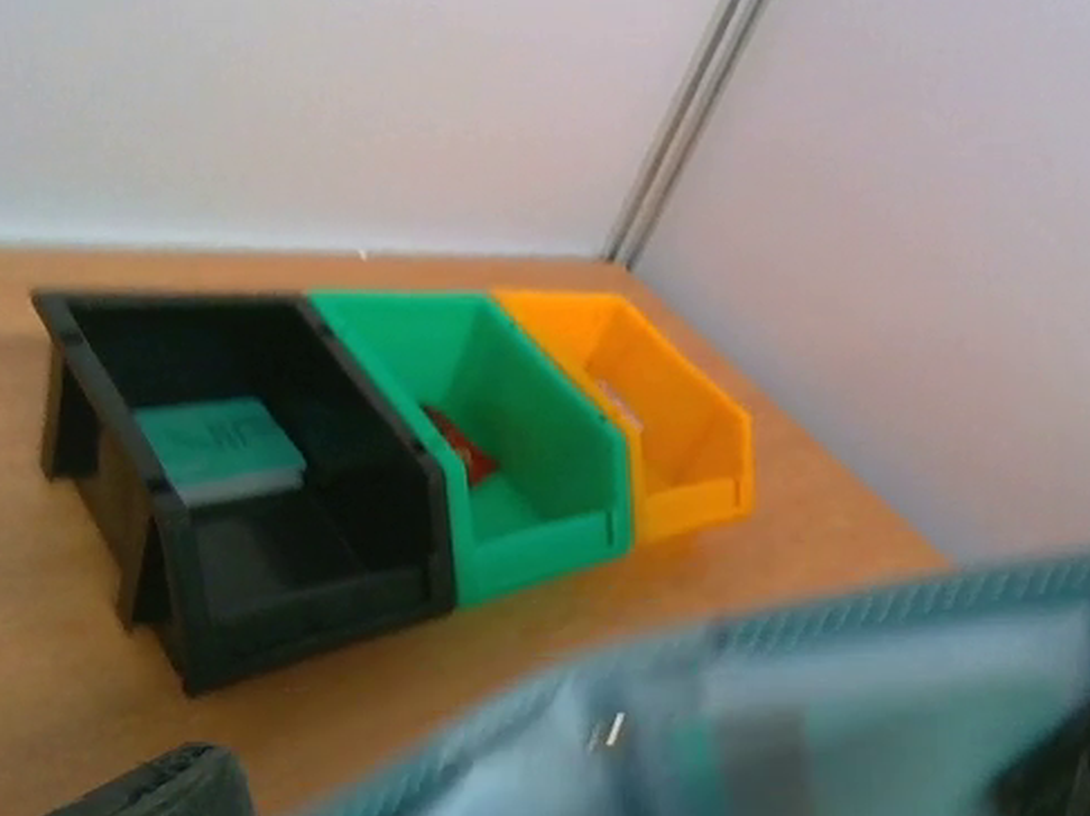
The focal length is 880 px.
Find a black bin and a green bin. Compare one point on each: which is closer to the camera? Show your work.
Black bin: at (265, 501), depth ≈ 43.2 cm
Green bin: at (539, 449), depth ≈ 51.9 cm
Depths: 43.2 < 51.9
Closer to the camera: black bin
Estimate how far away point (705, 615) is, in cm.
52.8
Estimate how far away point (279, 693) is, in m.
0.363
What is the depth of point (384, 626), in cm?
37.7
